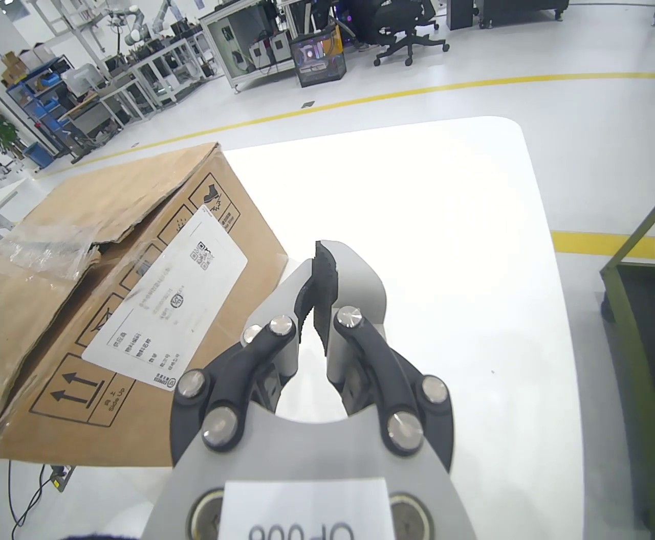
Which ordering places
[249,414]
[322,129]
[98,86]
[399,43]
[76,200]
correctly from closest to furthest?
1. [249,414]
2. [76,200]
3. [322,129]
4. [399,43]
5. [98,86]

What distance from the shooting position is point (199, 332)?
0.684 feet

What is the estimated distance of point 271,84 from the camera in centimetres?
293.8

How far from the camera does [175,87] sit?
391.9cm

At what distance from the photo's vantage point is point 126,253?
154mm

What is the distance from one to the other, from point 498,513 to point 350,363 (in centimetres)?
17.4

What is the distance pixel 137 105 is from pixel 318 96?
3606mm

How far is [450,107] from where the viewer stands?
5.084ft

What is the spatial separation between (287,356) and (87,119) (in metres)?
6.052

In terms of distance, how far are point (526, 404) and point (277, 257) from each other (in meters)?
0.266

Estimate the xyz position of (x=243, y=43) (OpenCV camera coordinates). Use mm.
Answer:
(-891, -2642, 2826)

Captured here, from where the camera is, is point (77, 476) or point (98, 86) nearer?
point (77, 476)

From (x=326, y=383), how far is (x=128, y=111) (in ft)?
18.814

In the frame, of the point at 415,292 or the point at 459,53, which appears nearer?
the point at 415,292

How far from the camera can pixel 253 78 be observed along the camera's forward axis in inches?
115.97

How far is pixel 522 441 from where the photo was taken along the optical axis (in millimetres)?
156

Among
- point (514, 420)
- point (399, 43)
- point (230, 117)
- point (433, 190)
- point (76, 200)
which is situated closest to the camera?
point (514, 420)

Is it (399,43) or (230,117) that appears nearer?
(399,43)

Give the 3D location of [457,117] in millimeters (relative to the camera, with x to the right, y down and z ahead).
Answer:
(864, -892, 1452)

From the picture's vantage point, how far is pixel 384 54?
224.7 cm

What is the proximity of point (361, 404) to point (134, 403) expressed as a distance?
17.2 cm

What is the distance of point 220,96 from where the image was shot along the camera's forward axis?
11.007 ft

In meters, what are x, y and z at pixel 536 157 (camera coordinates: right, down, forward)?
(1.044, -0.497, 1.092)
